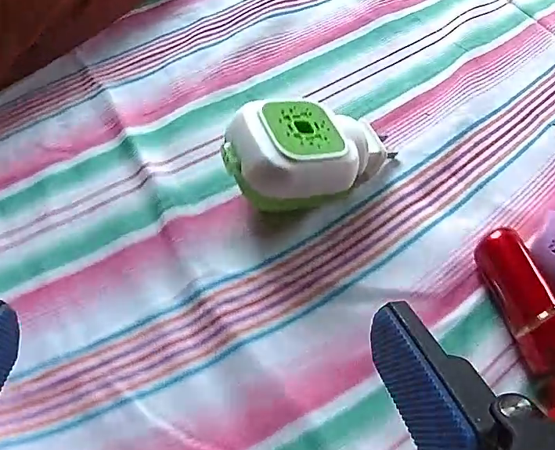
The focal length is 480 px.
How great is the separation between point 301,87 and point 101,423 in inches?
8.41

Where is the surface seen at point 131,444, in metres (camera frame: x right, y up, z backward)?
(-0.054, -0.090, -0.173)

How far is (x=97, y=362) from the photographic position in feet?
0.627

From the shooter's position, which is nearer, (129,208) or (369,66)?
(129,208)

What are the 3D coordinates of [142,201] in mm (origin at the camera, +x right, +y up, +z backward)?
(-68, 12, -235)

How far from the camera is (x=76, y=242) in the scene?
0.222 m

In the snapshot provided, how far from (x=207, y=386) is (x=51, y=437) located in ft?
0.227

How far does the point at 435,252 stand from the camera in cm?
22.5

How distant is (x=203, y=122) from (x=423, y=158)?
0.408 feet

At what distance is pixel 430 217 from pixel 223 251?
0.344ft

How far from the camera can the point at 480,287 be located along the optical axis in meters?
0.216

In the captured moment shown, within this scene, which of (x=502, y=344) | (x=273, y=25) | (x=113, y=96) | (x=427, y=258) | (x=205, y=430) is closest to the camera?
(x=205, y=430)

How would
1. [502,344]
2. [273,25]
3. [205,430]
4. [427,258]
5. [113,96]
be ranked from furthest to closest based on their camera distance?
1. [273,25]
2. [113,96]
3. [427,258]
4. [502,344]
5. [205,430]

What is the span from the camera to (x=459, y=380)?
8.7 centimetres

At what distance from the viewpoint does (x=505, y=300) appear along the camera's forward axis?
20.0cm

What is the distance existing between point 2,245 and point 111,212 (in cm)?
6.1

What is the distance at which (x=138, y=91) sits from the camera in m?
0.276

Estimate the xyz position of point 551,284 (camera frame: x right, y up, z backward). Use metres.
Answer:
(0.131, -0.031, -0.201)

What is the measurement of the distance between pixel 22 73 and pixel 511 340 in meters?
0.328

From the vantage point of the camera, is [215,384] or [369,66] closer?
[215,384]

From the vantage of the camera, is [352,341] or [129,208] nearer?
[352,341]

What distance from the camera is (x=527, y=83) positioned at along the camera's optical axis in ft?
0.950

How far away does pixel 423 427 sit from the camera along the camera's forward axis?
0.298ft
